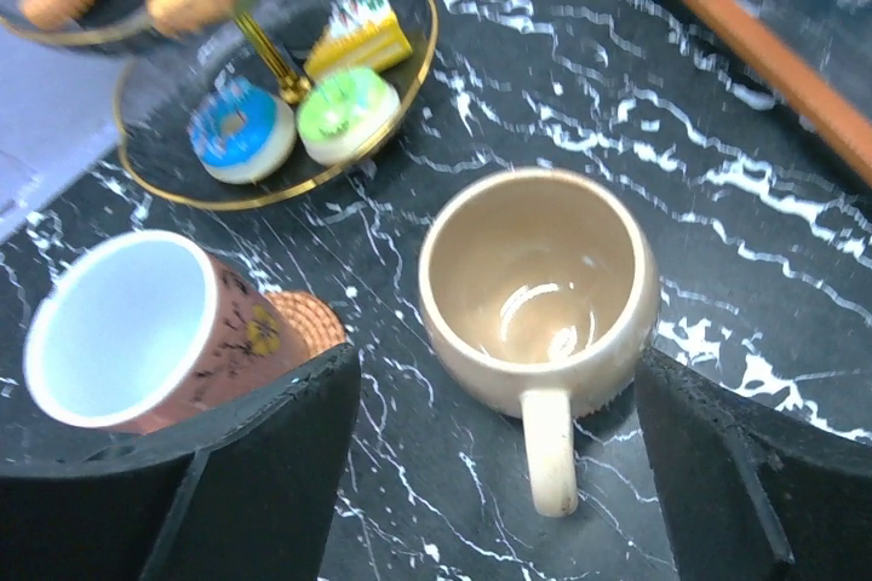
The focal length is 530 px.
how far left-right is the edge coaster at pixel [311, 317] relative to the hand
In cm, please.
left 11.2 centimetres

Within 5 centimetres, is the end effector aimed at the beige mug at pixel [537, 269]? Answer yes or no.
no

You're trying to reach the yellow cake slice at pixel [361, 41]. Move left or right?
left

